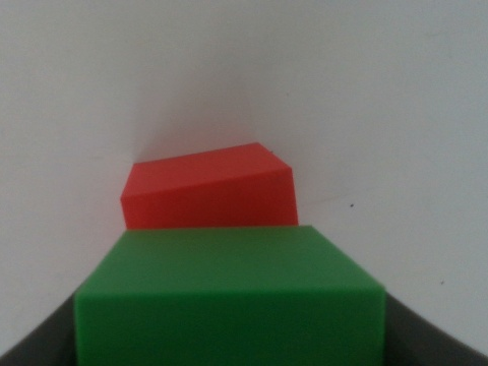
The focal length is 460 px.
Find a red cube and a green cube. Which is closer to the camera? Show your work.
Red cube: at (225, 187), depth ~ 12.5 cm
Green cube: at (243, 295), depth ~ 7.9 cm
Comparison: 7.9 < 12.5
Closer: green cube
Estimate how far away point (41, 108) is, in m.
0.161
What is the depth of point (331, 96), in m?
0.169
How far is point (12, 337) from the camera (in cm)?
17.8
